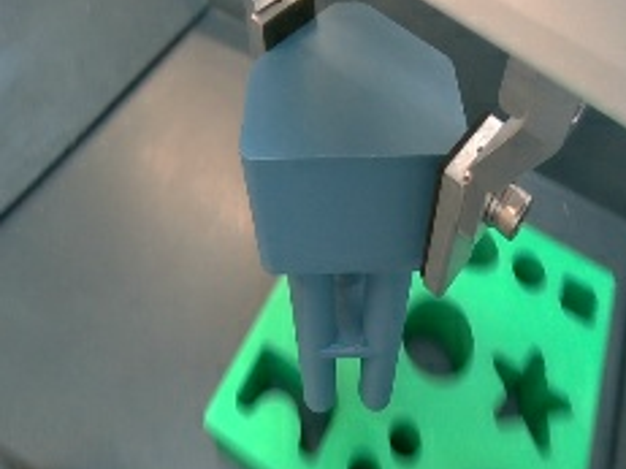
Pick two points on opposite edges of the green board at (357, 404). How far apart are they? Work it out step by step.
Actual size ≈ 25.2 cm
Edge pixels: (222, 384), (592, 440)
Apparent size = √((592 − 222)² + (440 − 384)²) = 374 px
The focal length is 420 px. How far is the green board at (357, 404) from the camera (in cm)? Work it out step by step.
Depth = focal length × actual size ÷ apparent size = 420 × 25.2 ÷ 374 = 28.3 cm
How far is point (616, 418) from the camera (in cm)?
34.3
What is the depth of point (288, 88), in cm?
13.4
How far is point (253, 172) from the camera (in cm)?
12.3
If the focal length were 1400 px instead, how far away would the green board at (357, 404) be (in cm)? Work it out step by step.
Depth = focal length × actual size ÷ apparent size = 1400 × 25.2 ÷ 374 = 94.3 cm
